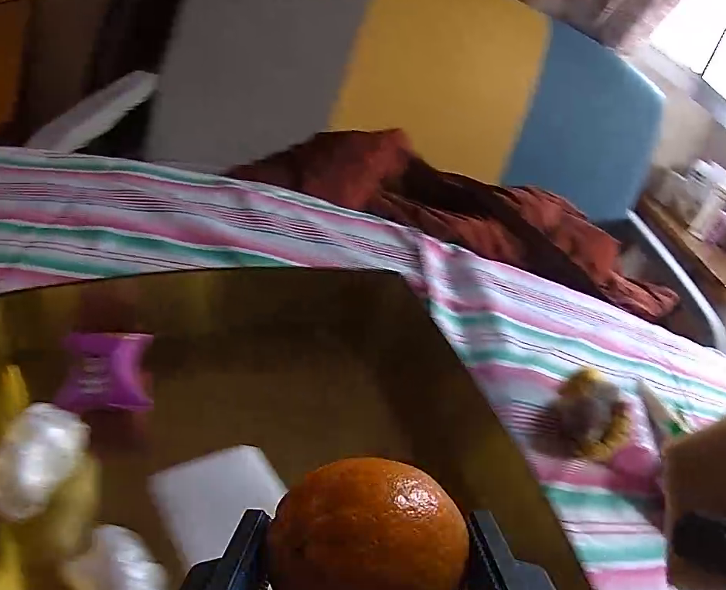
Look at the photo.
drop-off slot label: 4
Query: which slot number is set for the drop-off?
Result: The drop-off is set to slot 4.
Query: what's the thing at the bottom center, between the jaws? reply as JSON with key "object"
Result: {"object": "orange"}
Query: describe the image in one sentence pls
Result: A gripper holds a round orange fruit over a gold-brown open box with a few small items in it, on a striped cloth with a multicolored chair behind.
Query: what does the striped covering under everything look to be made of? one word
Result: Fabric
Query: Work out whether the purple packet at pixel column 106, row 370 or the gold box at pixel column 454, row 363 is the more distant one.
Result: gold box
